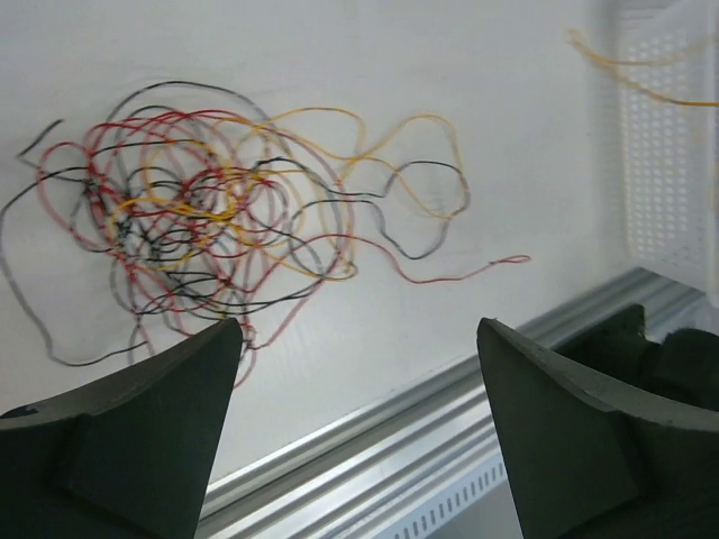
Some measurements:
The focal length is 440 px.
<question>Which lies at a shorter distance from the camera: the spot at pixel (579, 216) or the spot at pixel (318, 390)? Tell me briefly.</question>
<answer>Closer: the spot at pixel (318, 390)</answer>
<question>Is it the spot at pixel (436, 336) or the spot at pixel (606, 337) that's farther from the camera? Tell me briefly.</question>
<answer>the spot at pixel (606, 337)</answer>
<question>Of the two, the spot at pixel (223, 399) and the spot at pixel (589, 24), which is closest to the camera? Tell me briefly.</question>
<answer>The spot at pixel (223, 399).</answer>
<question>Say the depth of the spot at pixel (41, 247). No need to be exact. Answer in a sentence.</question>
<answer>I'd estimate 26 centimetres.</answer>
<question>What's the spatial distance between the spot at pixel (223, 399) and the spot at pixel (436, 336)? No need to be exact. Answer in a sentence.</question>
<answer>My estimate is 31 centimetres.</answer>
